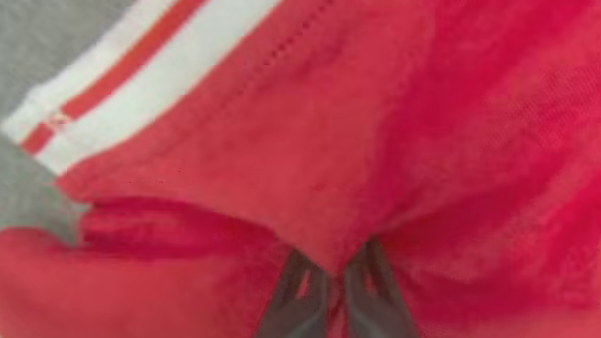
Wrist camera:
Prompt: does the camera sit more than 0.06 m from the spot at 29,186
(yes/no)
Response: Yes

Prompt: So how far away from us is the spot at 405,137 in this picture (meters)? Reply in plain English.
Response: Looking through the camera, the spot at 405,137 is about 0.103 m away.

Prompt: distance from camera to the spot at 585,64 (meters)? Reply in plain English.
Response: Looking through the camera, the spot at 585,64 is about 0.102 m away.

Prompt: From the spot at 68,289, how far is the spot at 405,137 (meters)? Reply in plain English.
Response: The vector from the spot at 68,289 to the spot at 405,137 has a length of 0.084 m.

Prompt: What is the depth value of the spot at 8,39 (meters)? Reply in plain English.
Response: The camera sees the spot at 8,39 at a depth of 0.117 m.

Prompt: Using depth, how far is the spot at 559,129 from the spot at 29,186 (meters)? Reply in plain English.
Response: A straight line from the spot at 559,129 to the spot at 29,186 would be 0.131 m long.

